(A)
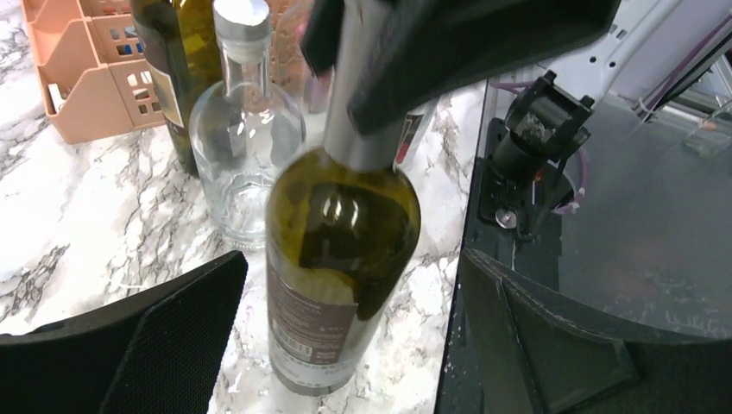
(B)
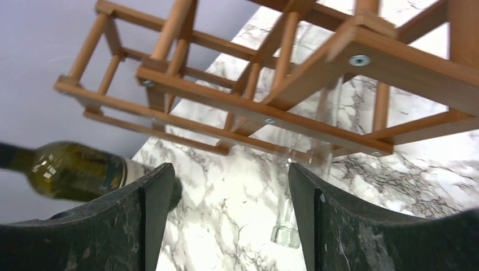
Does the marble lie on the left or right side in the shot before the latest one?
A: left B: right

A

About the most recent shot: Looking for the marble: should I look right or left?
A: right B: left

A

